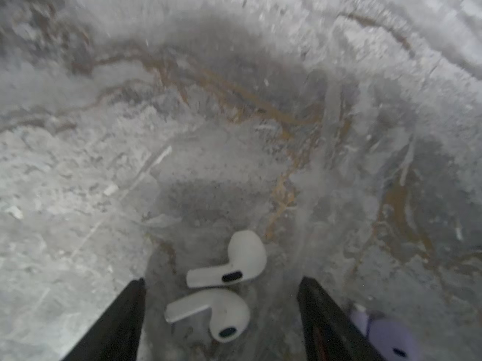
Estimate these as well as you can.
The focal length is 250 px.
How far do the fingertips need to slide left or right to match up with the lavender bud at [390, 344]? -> I'd say 0.064 metres right.
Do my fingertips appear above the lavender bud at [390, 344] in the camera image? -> Yes.
